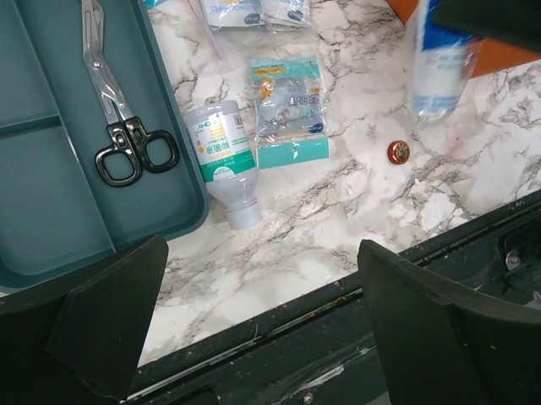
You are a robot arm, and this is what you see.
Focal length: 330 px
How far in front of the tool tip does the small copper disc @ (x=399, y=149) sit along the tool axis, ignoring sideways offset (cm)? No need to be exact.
Depth-wise, along the approach, the small copper disc @ (x=399, y=149) lies in front of the fingers by 20 centimeters.
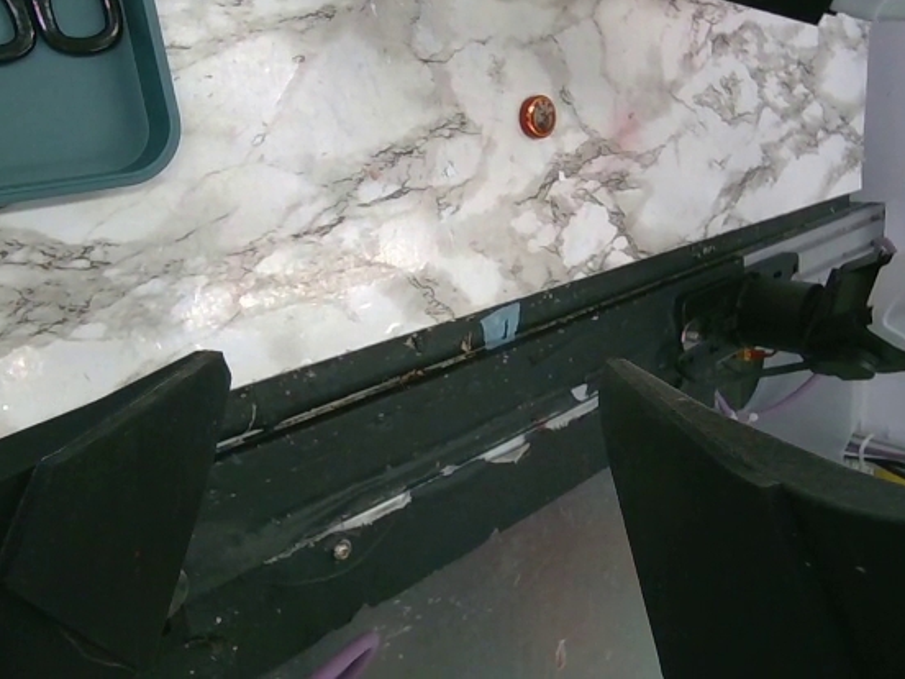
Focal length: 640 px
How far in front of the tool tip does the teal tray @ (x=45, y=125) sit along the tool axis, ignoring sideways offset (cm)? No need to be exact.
Depth-wise, along the approach, the teal tray @ (x=45, y=125) lies in front of the fingers by 13 centimeters.
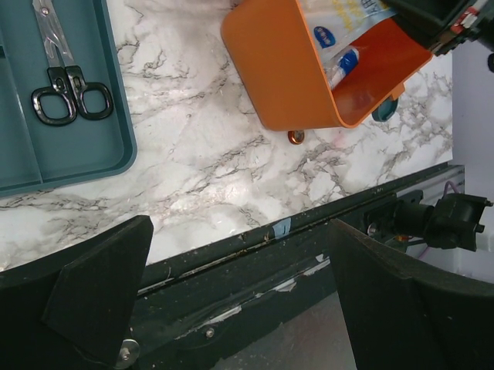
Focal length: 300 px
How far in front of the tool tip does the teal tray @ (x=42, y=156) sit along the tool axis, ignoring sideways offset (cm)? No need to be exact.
Depth-wise, along the approach, the teal tray @ (x=42, y=156) lies in front of the fingers by 10 centimeters.
